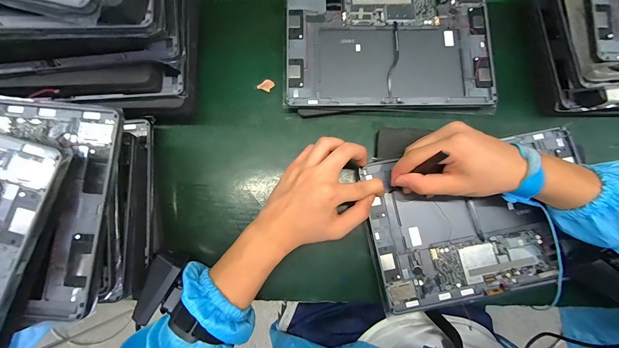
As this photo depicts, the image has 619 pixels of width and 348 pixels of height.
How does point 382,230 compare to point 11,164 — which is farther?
point 382,230

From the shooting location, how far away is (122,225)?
0.822ft

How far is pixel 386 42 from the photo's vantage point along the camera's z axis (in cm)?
33.0

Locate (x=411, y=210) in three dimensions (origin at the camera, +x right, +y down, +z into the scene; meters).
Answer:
(0.118, 0.042, 0.301)

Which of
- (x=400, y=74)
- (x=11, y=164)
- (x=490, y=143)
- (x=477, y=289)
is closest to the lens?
(x=11, y=164)

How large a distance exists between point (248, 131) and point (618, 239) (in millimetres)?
377

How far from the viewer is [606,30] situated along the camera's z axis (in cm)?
25.4

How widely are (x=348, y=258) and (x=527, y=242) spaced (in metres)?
0.201

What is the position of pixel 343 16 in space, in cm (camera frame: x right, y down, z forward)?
(4.3, -20.2, 33.3)

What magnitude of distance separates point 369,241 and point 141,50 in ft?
1.029

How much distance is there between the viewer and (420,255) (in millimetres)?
292

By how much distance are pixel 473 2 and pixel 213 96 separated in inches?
14.05

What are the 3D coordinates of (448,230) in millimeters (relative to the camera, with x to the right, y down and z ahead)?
(157, 64, 294)

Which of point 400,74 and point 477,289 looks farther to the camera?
point 400,74

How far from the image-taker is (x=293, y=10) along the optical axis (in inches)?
13.04

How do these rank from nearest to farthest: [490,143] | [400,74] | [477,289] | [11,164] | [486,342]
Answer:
1. [11,164]
2. [490,143]
3. [477,289]
4. [400,74]
5. [486,342]

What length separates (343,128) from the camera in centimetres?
32.7

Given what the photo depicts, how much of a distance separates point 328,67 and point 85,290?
0.323 metres

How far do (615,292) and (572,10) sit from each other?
0.295 m

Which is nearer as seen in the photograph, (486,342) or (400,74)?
(400,74)

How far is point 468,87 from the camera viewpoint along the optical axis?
32.4 centimetres

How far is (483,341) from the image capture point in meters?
0.392

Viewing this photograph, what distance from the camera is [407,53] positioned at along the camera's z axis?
328 millimetres
